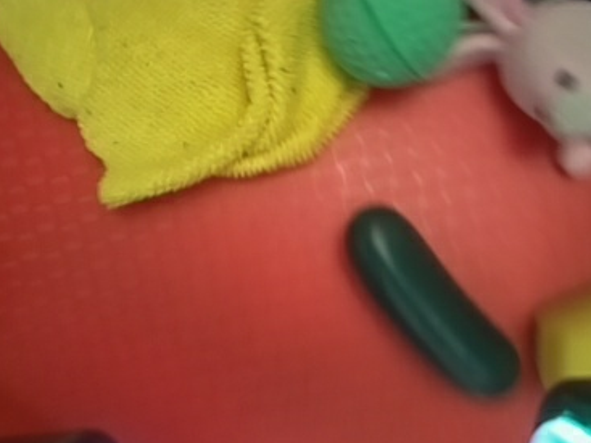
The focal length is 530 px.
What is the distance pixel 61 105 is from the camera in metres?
0.176

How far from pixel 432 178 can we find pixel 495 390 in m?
0.071

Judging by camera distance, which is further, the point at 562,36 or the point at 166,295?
the point at 166,295

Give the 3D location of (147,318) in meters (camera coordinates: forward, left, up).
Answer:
(0.181, 0.050, -0.032)

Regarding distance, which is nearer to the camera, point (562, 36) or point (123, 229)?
point (562, 36)

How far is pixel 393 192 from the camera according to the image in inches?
6.91

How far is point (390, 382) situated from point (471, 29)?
4.47 inches

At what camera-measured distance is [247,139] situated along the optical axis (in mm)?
157

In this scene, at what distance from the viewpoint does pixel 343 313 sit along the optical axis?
17.6 cm

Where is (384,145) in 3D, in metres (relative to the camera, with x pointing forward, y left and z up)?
(0.176, -0.029, 0.025)

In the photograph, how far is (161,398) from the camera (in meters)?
0.180

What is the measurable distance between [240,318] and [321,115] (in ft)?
0.233

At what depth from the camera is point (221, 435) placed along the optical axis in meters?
0.178

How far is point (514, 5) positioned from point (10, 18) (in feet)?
0.497

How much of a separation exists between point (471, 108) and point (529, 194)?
3.4 centimetres

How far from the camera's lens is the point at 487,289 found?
172mm

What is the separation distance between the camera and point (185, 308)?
0.591ft

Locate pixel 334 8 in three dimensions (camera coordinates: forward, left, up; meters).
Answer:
(0.146, -0.010, 0.057)

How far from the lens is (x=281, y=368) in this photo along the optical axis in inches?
6.96

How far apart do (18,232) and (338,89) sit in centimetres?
11.8
